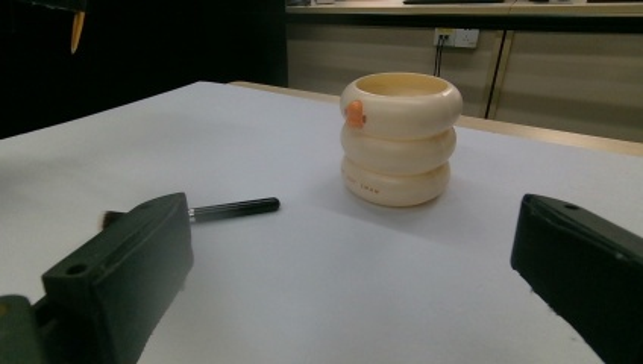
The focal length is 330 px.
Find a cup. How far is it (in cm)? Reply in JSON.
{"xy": [401, 106], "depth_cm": 24.5}
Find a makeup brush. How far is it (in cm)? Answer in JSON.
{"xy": [264, 205], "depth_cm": 29.2}
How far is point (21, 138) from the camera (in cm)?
47.4
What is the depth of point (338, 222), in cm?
28.1
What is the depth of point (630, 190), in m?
0.30
